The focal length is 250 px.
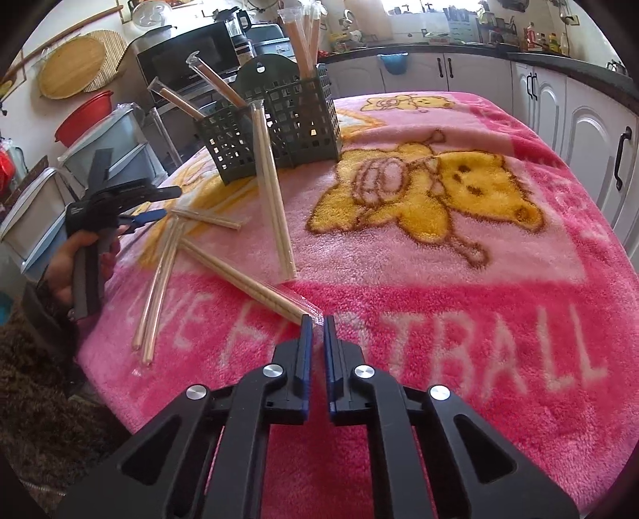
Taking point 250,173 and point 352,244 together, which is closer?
point 352,244

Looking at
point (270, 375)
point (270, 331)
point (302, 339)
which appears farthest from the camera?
point (270, 331)

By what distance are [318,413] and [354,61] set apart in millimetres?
1737

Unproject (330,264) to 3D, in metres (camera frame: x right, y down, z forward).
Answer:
(0.009, 0.001, 0.166)

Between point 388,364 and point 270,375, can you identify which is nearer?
point 270,375

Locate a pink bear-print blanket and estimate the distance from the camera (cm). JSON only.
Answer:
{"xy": [439, 280], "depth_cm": 13.2}

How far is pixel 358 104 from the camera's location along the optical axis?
0.491 meters

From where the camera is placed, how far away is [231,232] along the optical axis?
0.232 m

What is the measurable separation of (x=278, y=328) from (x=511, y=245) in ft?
0.541

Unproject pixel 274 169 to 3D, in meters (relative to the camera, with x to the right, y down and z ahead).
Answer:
(-0.036, -0.078, 0.193)

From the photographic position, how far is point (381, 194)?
20.6 cm

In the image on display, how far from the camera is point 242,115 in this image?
252mm

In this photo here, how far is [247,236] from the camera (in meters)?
0.219

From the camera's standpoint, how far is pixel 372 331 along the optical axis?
0.407ft

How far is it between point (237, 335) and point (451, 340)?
125mm

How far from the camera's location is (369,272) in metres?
0.152

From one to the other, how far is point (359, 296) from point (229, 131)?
0.267 m

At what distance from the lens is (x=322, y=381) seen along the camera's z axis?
0.112 meters

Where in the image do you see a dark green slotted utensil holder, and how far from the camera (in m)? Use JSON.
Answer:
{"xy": [280, 132], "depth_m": 0.265}

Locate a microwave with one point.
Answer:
[188,52]
